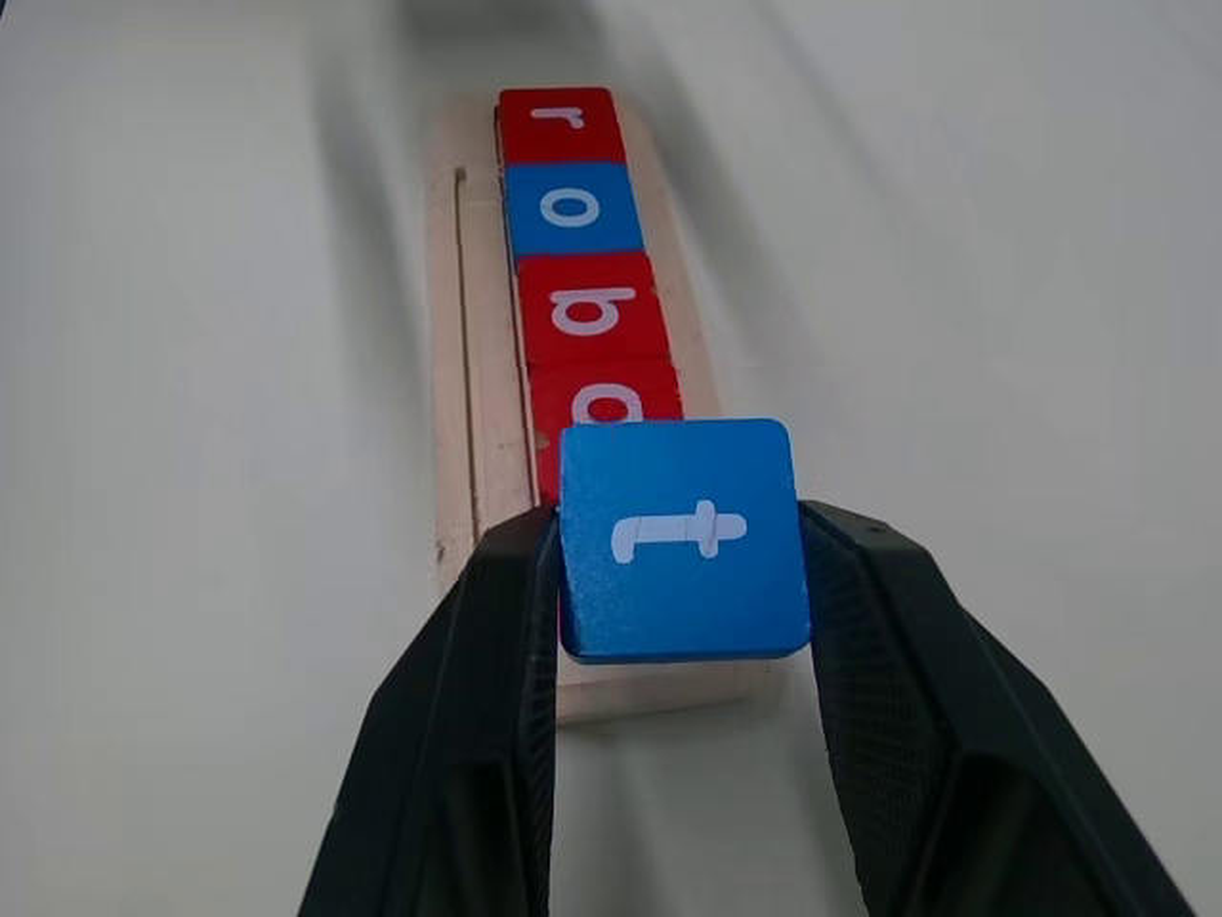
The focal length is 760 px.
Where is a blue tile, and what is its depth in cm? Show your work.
Location: (680, 539)
Edges: (678, 423), (687, 660)
Size in pixels = sqrt((687 - 678)**2 + (660 - 423)**2) = 237 px
Real size ~ 3.0 cm
Distance = focal length * real size / size in pixels = 760 * 3.0 / 237 = 9.6 cm
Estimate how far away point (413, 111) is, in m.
0.208
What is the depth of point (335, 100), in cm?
20.8
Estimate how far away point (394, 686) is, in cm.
6.6
